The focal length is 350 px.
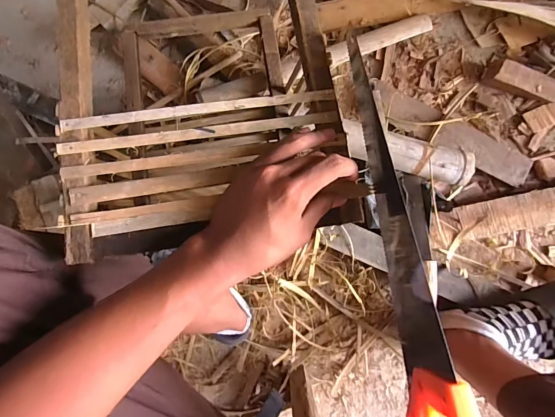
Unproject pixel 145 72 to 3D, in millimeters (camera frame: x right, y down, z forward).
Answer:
(-271, -280, 673)

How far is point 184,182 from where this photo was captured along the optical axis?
13.33 inches

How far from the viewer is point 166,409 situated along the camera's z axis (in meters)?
0.36

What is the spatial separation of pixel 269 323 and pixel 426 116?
503 mm

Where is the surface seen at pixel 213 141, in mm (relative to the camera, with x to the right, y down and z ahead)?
(-124, -131, 653)

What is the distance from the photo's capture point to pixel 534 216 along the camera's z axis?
66.2cm

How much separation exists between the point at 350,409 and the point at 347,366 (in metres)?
0.08

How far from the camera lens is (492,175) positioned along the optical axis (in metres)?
0.69

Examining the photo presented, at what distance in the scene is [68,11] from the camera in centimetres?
32.1

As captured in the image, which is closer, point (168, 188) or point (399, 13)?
point (168, 188)

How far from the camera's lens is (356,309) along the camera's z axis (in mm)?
686

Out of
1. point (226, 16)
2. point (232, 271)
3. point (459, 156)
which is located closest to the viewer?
point (232, 271)

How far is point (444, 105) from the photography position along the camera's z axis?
0.70 metres

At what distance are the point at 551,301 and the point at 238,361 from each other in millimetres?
541

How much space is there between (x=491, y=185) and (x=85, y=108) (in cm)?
70.6

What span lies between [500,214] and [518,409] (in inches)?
12.31

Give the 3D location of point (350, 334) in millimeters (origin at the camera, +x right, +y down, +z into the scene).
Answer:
(137, 235, 719)

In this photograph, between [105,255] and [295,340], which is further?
[295,340]

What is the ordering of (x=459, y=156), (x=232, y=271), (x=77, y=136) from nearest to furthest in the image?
(x=232, y=271) < (x=77, y=136) < (x=459, y=156)

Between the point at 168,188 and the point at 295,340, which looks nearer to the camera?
the point at 168,188

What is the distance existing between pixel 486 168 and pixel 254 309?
1.696ft

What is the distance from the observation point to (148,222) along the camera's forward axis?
1.095 ft

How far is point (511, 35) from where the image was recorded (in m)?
0.69
